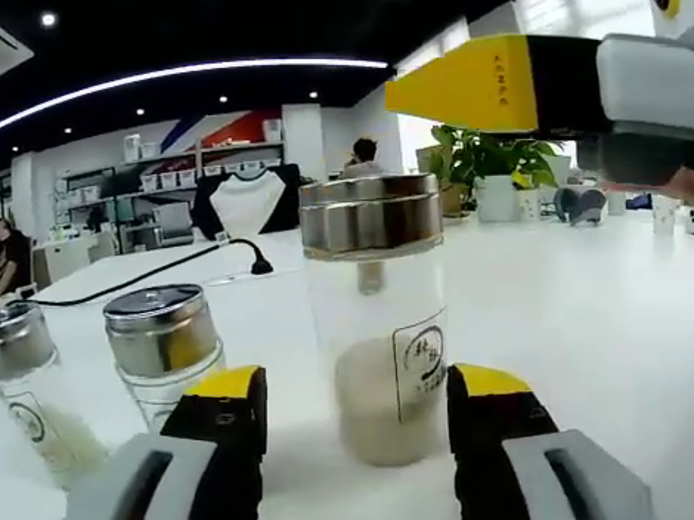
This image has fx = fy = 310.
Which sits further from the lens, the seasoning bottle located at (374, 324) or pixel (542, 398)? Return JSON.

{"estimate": "pixel (542, 398)"}

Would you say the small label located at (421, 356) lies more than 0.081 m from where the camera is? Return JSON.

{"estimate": true}

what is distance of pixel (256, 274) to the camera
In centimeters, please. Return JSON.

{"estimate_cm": 48.2}

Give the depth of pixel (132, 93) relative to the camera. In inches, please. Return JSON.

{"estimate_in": 131.9}

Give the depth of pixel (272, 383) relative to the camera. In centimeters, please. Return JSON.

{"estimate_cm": 19.3}

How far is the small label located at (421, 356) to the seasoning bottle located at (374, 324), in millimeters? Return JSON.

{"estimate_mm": 22}

